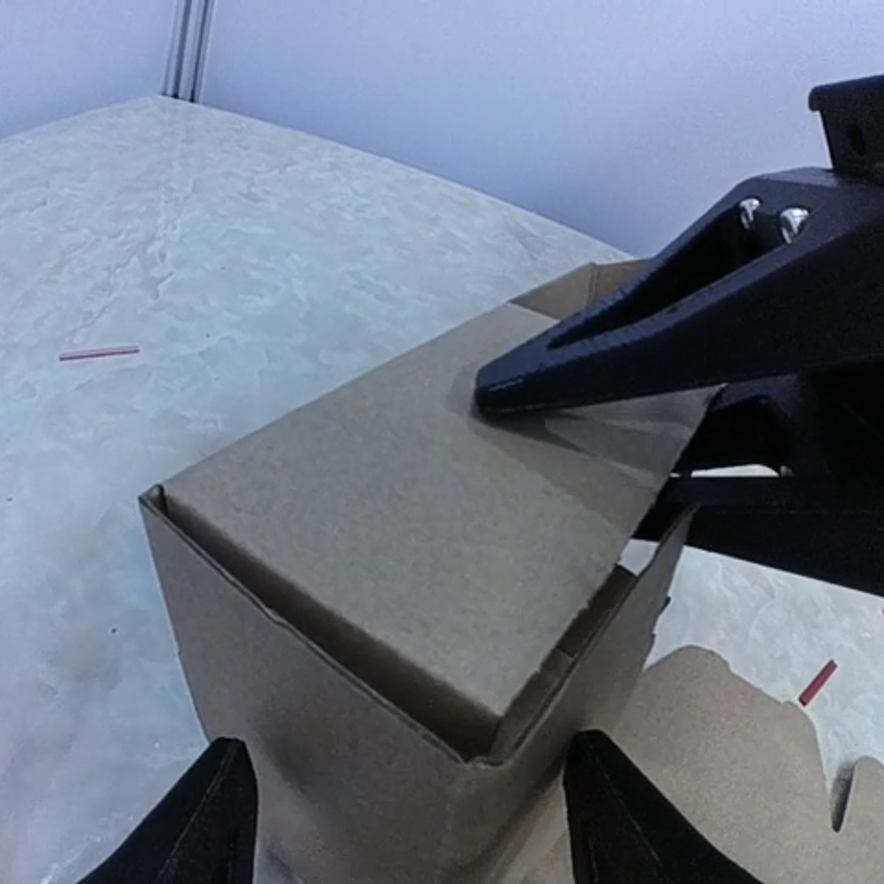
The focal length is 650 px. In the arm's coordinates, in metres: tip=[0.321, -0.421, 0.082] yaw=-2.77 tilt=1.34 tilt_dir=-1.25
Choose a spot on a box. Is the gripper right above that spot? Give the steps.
Box: at (404, 606)
Where the gripper would land: (407, 764)
Gap right in the picture ≈ -0.008 m
Gap up in the picture ≈ 0.006 m
Picture right, in the arm's axes = (cos(yaw), sin(yaw)) = (cos(-2.77), sin(-2.77)) = (-0.932, -0.363)
Picture up, in the arm's axes = (-sin(yaw), cos(yaw)) = (0.363, -0.932)
Move = gap right * picture right + gap up * picture up = -0.008 * (-0.932, -0.363) + 0.006 * (0.363, -0.932) = (0.010, -0.003) m
New position = tip + move = (0.321, -0.421) + (0.010, -0.003) = (0.331, -0.424) m
Length of the move = sqrt(0.010^2 + (-0.003)^2) = 0.010 m
Lined up (within 0.02 m)? 0.010 < 0.02, so yes
